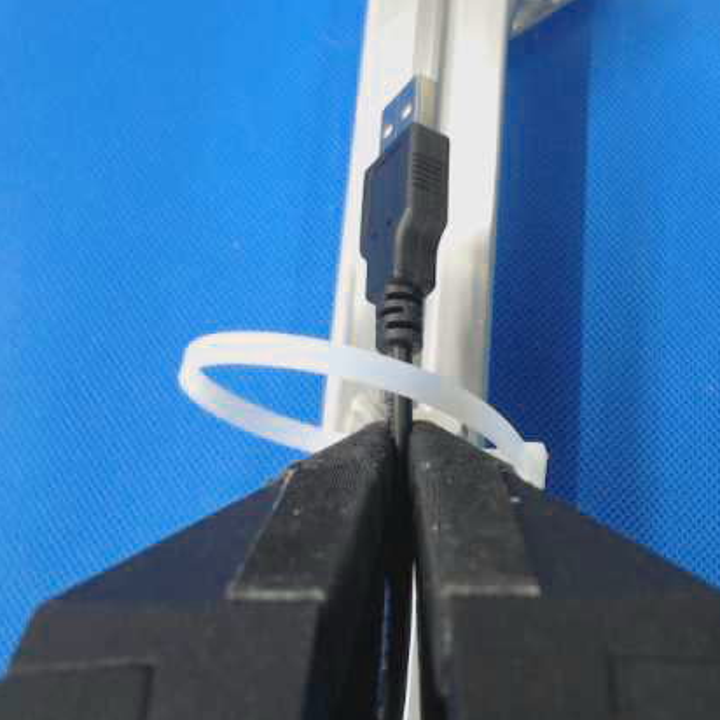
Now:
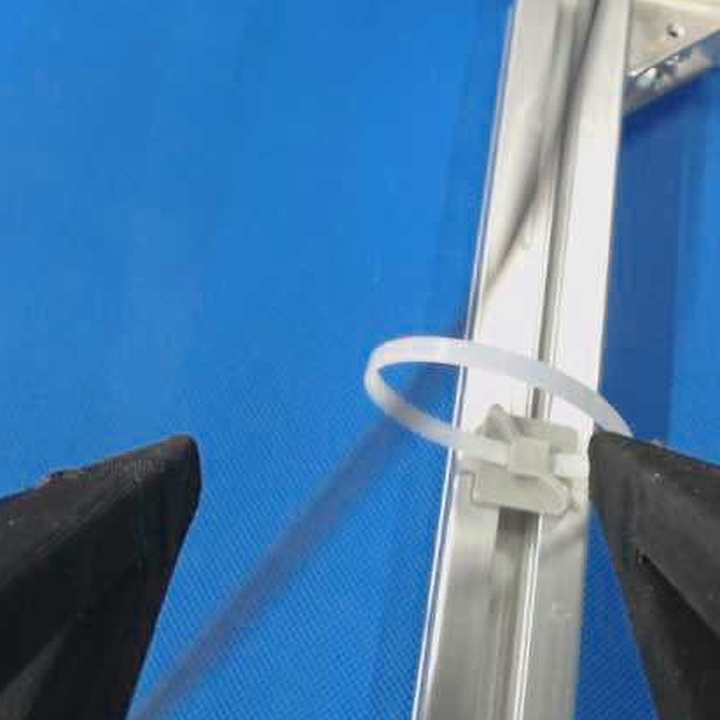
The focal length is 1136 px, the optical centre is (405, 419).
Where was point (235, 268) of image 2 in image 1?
[67, 240]
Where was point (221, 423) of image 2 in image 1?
[56, 428]
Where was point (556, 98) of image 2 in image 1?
[431, 17]
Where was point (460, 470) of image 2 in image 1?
hidden
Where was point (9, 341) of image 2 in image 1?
out of view
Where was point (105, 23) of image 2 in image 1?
out of view
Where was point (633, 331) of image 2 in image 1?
[536, 286]
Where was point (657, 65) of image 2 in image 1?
out of view
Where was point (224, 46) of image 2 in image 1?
out of view
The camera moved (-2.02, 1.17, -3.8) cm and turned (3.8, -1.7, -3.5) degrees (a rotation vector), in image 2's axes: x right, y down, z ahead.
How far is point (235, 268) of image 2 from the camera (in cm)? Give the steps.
Match in image 1: (67, 240)
Lens distortion: small
Without the rotation = (67, 240) rotated by (-3.8, 1.7, 3.5) degrees = (115, 299)
Shift in x = 115 - 235 = -120 px
Pixels from centre = 115 - 405 = -290 px
Depth = (focal length × move right - pixels from centre × move ahead) / shift = (1136 × (-2.02) - (-290) × (-3.8)) / (-120) = (-2294.72 - 1102) / (-120) = -3396.72 / (-120) = 28.3 cm
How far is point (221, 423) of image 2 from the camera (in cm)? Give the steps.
Match in image 1: (56, 428)
Lens distortion: small
Without the rotation = (56, 428) rotated by (-3.8, 1.7, 3.5) degrees = (90, 483)
Shift in x = 90 - 221 = -131 px
Pixels from centre = 90 - 405 = -315 px
Depth = (focal length × move right - pixels from centre × move ahead) / shift = (1136 × (-2.02) - (-315) × (-3.8)) / (-131) = (-2294.72 - 1197) / (-131) = -3491.72 / (-131) = 26.7 cm
